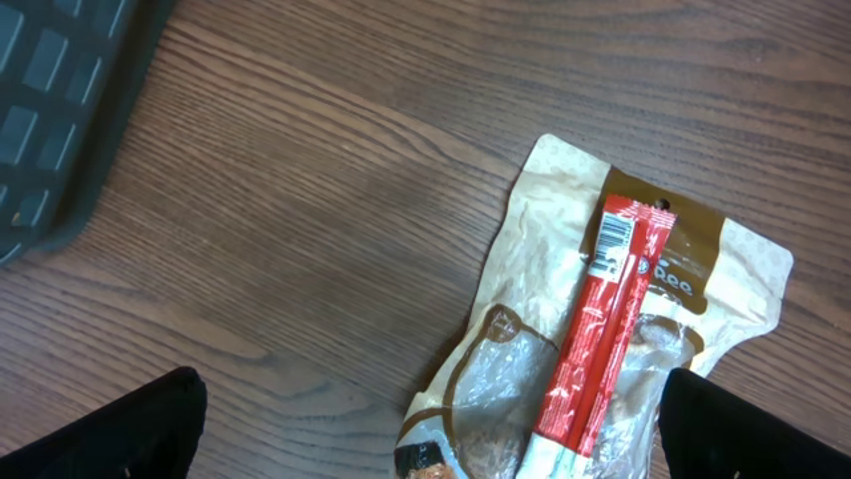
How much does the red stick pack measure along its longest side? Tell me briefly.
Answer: End to end, the red stick pack spans about 0.125 m.
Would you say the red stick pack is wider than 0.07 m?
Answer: nope
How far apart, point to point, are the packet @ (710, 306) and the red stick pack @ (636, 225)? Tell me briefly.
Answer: Going straight from the packet @ (710, 306) to the red stick pack @ (636, 225) covers 0.062 m.
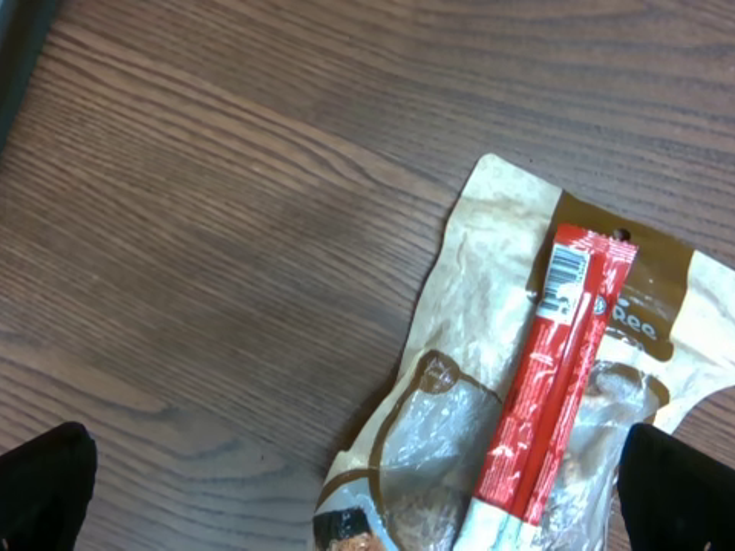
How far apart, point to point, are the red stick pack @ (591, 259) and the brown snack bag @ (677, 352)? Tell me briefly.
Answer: Going straight from the red stick pack @ (591, 259) to the brown snack bag @ (677, 352) covers 0.062 m.
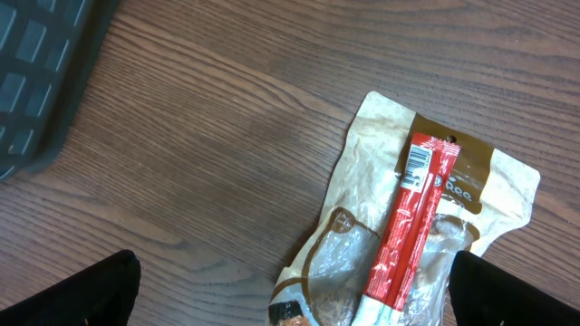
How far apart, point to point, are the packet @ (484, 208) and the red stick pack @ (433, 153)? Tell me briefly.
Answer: Going straight from the packet @ (484, 208) to the red stick pack @ (433, 153) covers 0.062 m.
